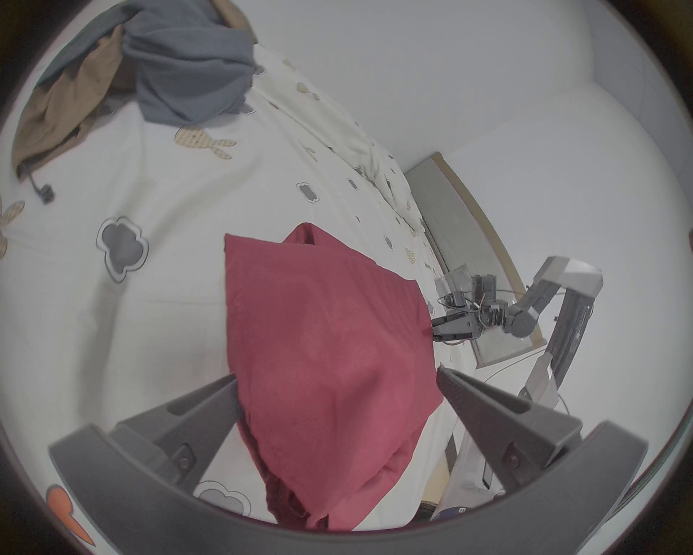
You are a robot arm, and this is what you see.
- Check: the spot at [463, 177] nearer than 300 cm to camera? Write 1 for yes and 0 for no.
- 1
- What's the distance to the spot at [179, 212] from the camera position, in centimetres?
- 12.0 cm
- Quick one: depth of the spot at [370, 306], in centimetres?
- 13.4 cm
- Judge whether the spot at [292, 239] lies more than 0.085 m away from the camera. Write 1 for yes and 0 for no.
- 1
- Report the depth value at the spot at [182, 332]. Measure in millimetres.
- 99 mm
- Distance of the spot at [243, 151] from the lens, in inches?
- 8.2 in
